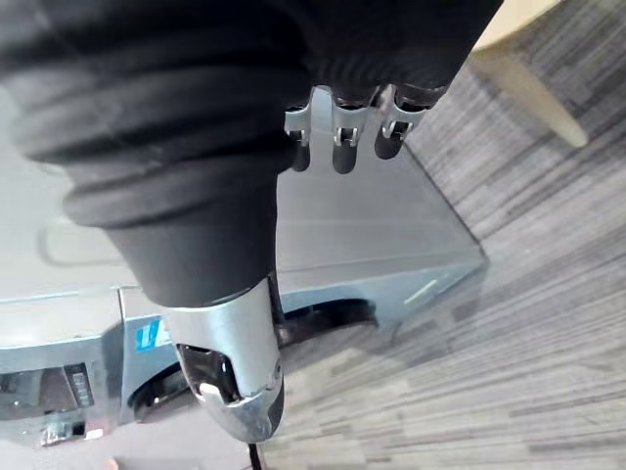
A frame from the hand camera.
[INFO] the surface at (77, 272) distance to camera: 0.229 meters
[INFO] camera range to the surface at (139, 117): 0.044 meters
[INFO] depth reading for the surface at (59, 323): 0.205 meters
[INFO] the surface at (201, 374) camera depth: 0.101 meters
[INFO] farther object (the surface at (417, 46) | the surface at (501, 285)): the surface at (501, 285)
